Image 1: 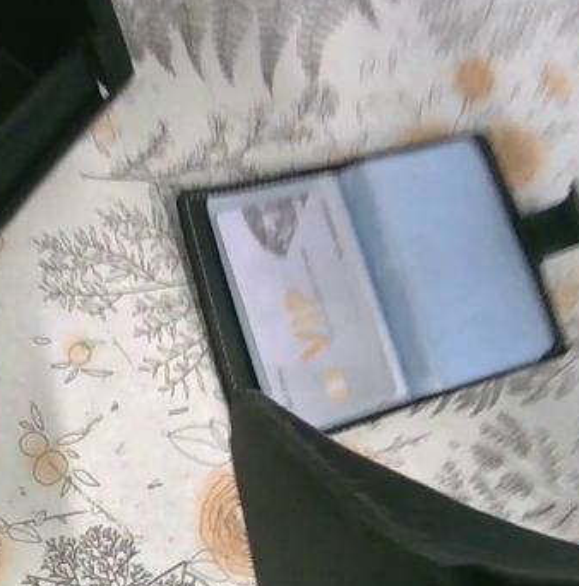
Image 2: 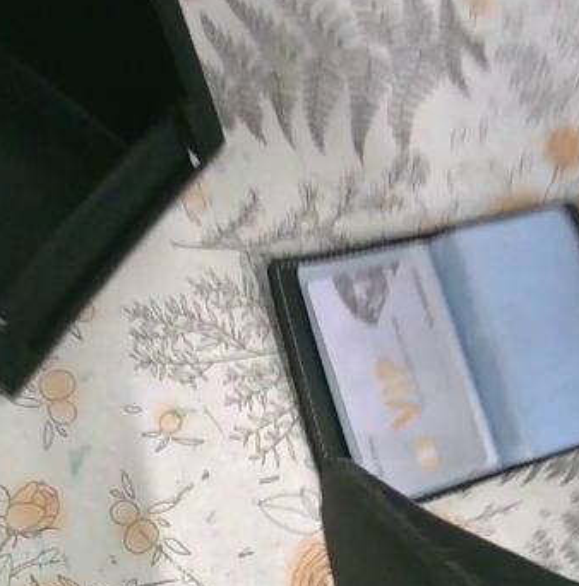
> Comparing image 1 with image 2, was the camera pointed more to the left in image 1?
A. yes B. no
B
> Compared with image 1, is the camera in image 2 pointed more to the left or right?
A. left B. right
A
